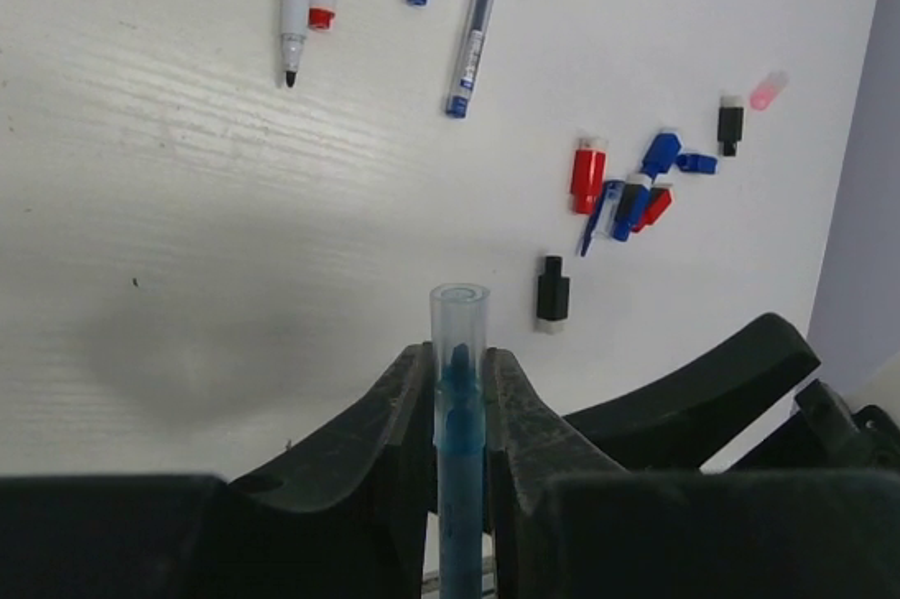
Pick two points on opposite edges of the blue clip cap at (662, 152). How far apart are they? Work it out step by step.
Physical size ≈ 2.9 cm
Opposite edges: (650, 175), (674, 133)
Size in pixels = √((674 − 650)² + (175 − 133)²) = 48 px
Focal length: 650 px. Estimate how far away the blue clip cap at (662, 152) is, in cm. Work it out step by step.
Distance = focal length × physical size ÷ size in pixels = 650 × 2.9 ÷ 48 = 39.3 cm
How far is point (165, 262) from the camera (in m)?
0.21
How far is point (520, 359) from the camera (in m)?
0.34
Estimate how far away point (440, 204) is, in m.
0.29
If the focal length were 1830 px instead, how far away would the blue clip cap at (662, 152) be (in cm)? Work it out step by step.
Distance = focal length × physical size ÷ size in pixels = 1830 × 2.9 ÷ 48 = 110.6 cm
